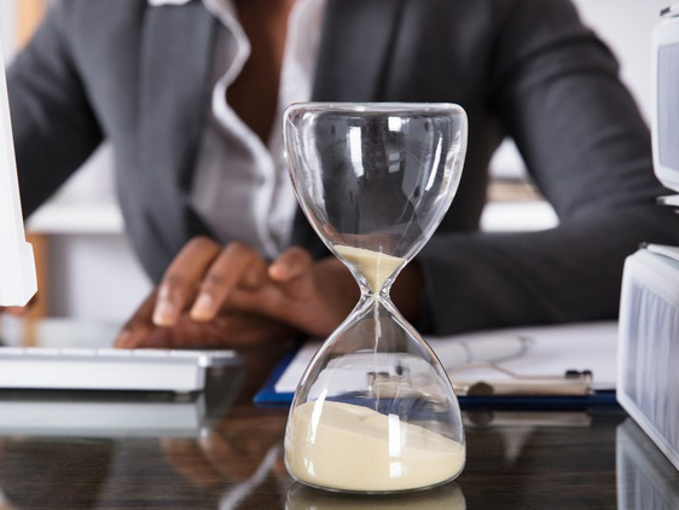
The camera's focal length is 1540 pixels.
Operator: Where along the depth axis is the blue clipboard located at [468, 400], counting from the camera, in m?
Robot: 0.750 m
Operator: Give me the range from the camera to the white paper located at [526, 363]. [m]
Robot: 0.829 m
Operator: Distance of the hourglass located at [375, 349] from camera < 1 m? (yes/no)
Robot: yes
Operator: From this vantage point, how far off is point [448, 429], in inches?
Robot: 23.9 in
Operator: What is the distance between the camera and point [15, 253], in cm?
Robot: 58.3 cm
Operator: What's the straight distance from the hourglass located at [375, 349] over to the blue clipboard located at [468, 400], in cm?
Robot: 15.6 cm
